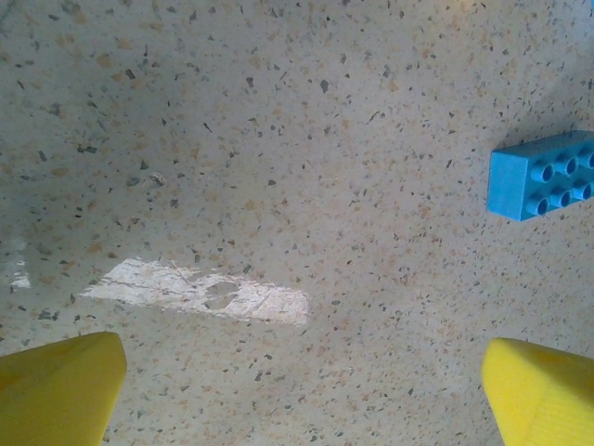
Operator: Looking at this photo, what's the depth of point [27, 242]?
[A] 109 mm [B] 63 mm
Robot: A
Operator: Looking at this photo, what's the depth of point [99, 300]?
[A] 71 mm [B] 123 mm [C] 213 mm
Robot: B
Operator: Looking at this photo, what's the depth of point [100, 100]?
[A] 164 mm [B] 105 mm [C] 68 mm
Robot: B
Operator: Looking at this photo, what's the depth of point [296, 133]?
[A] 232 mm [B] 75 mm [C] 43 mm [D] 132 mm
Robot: D
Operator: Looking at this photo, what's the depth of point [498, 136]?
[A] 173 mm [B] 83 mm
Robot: A
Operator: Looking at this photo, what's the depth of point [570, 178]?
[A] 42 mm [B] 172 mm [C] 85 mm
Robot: B
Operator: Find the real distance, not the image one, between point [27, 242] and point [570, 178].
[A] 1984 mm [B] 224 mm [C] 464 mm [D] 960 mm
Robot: B
